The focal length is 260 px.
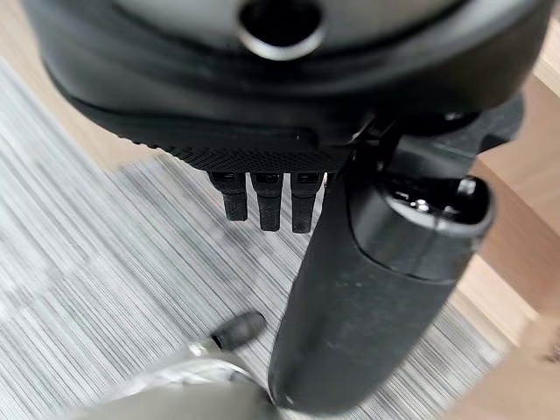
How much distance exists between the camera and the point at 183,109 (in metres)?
0.052

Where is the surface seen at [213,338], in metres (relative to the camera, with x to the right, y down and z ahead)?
(-0.160, 0.236, 0.532)

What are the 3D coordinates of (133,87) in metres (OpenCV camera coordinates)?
(-0.029, -0.024, 0.049)

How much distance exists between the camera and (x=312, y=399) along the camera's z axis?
0.079 meters

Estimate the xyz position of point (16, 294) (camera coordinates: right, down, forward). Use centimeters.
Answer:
(-54.7, 14.7, 51.7)

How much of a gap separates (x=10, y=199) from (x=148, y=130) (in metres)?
0.773

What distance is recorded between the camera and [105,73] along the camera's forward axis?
0.048 m

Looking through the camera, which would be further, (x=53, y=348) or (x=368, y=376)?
(x=53, y=348)

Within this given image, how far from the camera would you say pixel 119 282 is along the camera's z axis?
0.548 meters

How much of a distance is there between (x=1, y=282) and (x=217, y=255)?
0.421 m

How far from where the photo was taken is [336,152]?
6.9 cm

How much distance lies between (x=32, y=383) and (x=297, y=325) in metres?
0.690

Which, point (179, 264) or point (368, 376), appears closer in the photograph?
point (368, 376)

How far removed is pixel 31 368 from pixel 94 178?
392 millimetres

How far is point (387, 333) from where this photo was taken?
62 millimetres

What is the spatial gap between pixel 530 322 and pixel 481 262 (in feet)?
0.491

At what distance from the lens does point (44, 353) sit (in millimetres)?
497

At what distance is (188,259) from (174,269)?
3.5 cm

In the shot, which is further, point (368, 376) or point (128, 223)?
point (128, 223)

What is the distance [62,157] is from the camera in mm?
613

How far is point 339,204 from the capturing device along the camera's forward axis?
60 millimetres
